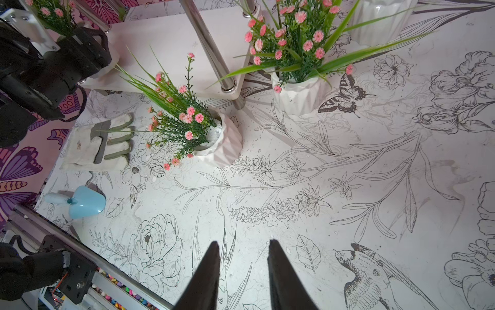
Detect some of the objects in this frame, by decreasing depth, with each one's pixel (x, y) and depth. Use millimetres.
1. white gray glove: [82, 150]; 497 mm
2. blue plastic scoop: [85, 201]; 416 mm
3. white flower pot: [228, 147]; 300 mm
4. white flower pot: [384, 31]; 295 mm
5. white flower pot: [297, 99]; 280 mm

